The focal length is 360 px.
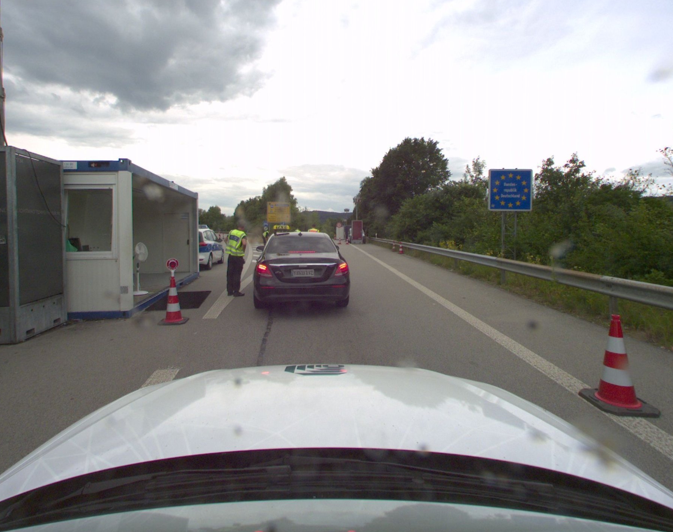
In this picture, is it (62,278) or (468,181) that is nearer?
(62,278)

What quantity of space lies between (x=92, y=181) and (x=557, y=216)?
14.3 meters

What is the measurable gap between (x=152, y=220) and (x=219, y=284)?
3.76 m

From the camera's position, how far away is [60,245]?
18.9 feet

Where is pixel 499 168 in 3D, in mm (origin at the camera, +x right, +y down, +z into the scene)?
(6044, -3619, 13736)

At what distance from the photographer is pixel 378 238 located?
128 ft

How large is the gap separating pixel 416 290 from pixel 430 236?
12.9m

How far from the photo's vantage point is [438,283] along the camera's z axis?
10.3 metres

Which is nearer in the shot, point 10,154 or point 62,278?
point 10,154

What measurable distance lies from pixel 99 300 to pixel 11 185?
2345mm

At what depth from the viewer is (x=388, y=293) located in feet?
28.3

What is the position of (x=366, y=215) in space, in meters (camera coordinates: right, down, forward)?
(4.86, -8.36, 60.55)

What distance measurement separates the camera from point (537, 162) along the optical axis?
42.5 ft

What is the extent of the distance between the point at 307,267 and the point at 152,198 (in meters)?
8.09

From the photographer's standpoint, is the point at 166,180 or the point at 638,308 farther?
the point at 166,180

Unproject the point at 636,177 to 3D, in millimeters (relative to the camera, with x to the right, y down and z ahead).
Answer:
(10342, -3091, 13148)

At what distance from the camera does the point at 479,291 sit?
30.3ft

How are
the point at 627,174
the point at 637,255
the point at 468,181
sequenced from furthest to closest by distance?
1. the point at 468,181
2. the point at 627,174
3. the point at 637,255

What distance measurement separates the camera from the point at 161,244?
38.9ft

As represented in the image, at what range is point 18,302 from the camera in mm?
4854

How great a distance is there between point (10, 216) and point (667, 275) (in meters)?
12.3

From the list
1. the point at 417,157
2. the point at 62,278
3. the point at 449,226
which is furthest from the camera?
the point at 417,157

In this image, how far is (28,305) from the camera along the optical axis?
5.01 m
